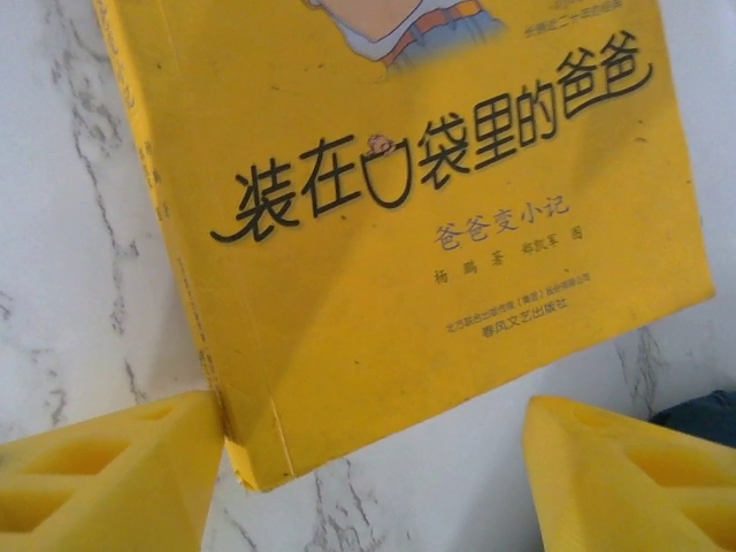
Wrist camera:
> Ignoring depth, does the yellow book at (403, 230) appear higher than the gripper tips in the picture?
yes
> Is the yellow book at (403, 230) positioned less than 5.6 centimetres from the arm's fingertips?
yes
